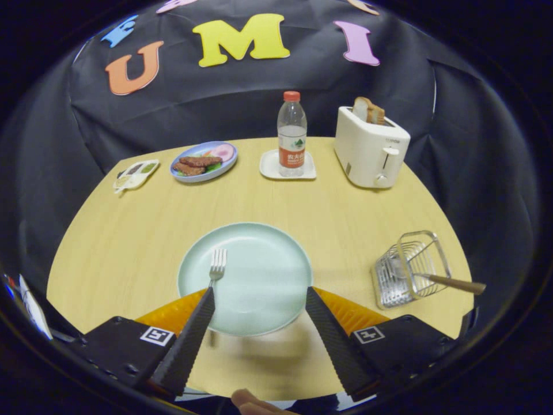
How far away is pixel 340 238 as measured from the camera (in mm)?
323

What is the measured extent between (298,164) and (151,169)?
459mm

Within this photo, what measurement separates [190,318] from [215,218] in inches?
11.80

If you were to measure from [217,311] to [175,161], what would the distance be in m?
0.49

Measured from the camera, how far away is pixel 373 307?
0.22 m

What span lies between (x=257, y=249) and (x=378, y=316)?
245mm

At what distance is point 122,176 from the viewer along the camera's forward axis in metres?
0.47

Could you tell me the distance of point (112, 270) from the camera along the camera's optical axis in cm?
24.9

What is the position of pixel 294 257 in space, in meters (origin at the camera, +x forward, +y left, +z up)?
(0.288, -0.029, -0.092)

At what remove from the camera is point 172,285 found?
251mm

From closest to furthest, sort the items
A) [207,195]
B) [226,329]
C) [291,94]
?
[226,329], [291,94], [207,195]

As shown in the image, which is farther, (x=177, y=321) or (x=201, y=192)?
(x=201, y=192)

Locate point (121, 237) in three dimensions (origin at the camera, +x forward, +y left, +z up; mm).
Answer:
(314, 358, -78)

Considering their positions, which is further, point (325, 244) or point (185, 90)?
point (185, 90)

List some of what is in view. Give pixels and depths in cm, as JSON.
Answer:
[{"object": "small white sauce dish", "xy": [136, 174], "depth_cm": 47.6}, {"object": "white square coaster", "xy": [269, 167], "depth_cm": 48.3}]

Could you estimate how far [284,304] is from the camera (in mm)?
237

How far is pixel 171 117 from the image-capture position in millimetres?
601

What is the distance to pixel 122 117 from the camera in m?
0.52
